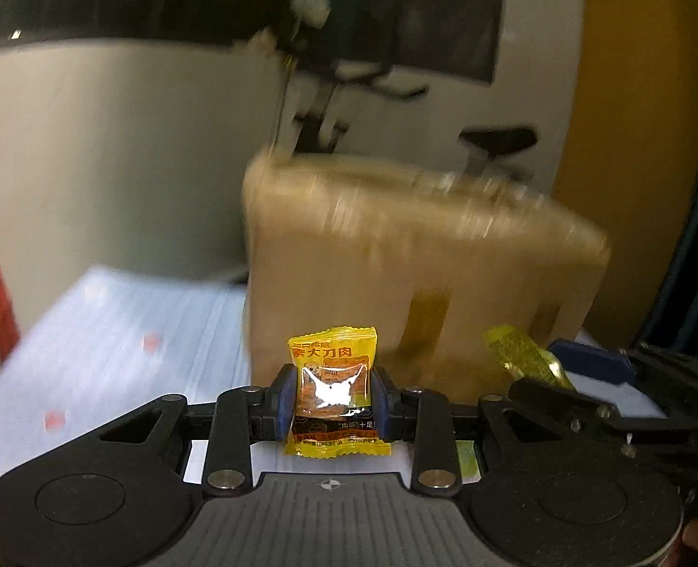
The surface at (x=497, y=199) appears at a camera distance of 40.6 cm.
The nearer to the camera, of the surface at (x=618, y=287) and the surface at (x=520, y=98), is the surface at (x=618, y=287).
The range from the camera to the surface at (x=424, y=313) is 23.8 cm.
The surface at (x=180, y=216) sits 124.0 cm from the camera.
The vector from the surface at (x=180, y=216) to the surface at (x=166, y=227) has a length of 7.4 cm.
Between the surface at (x=609, y=312) and the surface at (x=166, y=227), the nearer to the camera turns out to be the surface at (x=609, y=312).
The distance of the surface at (x=609, y=312) from the surface at (x=520, y=98) is about 82.7 cm.
